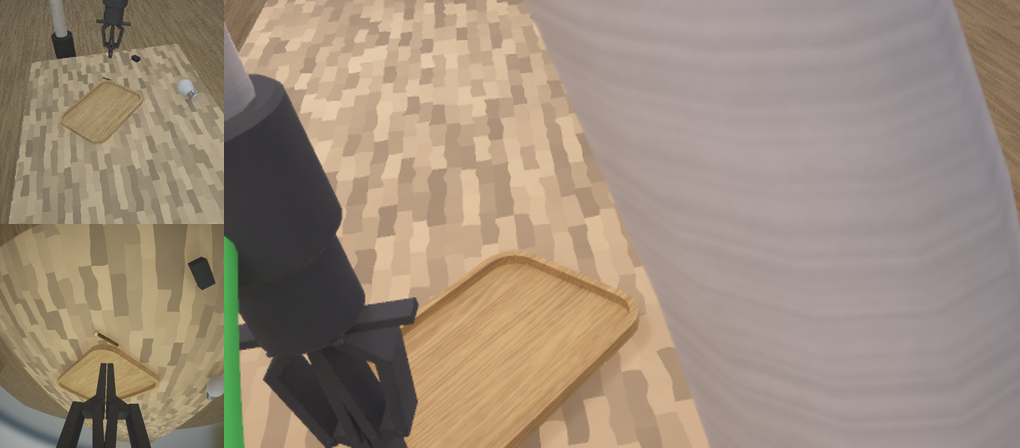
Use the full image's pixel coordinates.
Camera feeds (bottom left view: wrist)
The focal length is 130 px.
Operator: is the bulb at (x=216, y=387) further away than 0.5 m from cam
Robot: No.
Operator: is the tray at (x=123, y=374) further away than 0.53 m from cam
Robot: No.
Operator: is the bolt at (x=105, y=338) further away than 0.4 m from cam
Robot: No.
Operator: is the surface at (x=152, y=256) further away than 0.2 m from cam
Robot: No.
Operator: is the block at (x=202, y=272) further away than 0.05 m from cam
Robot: Yes.
